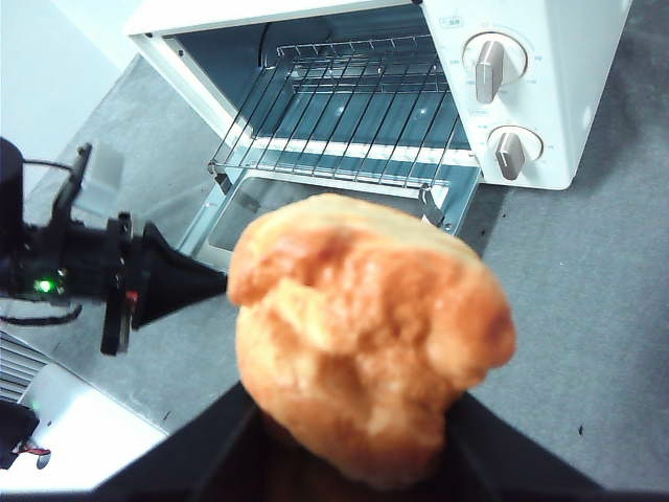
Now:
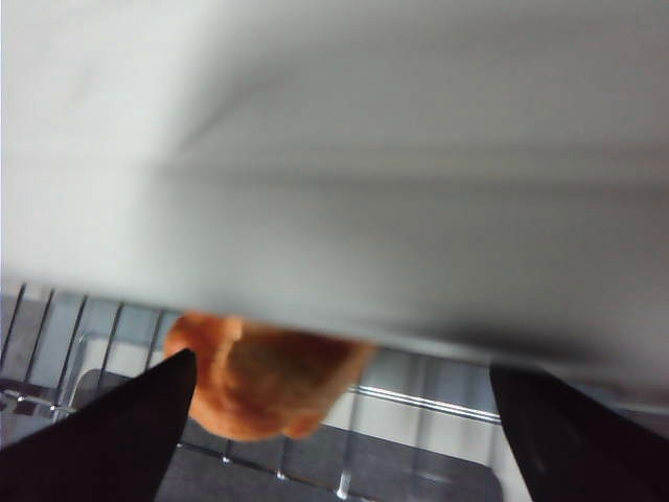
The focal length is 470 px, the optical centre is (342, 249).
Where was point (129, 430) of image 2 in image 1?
on the gripper
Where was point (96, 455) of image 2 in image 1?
on the gripper
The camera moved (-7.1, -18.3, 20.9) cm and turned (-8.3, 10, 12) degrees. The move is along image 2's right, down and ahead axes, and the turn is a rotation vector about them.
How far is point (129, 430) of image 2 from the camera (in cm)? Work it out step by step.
In image 1: it moves with the camera, so can't triangulate
Depth ~ 9.1 cm
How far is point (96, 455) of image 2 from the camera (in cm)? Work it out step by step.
In image 1: it moves with the camera, so can't triangulate
Depth ~ 8.2 cm
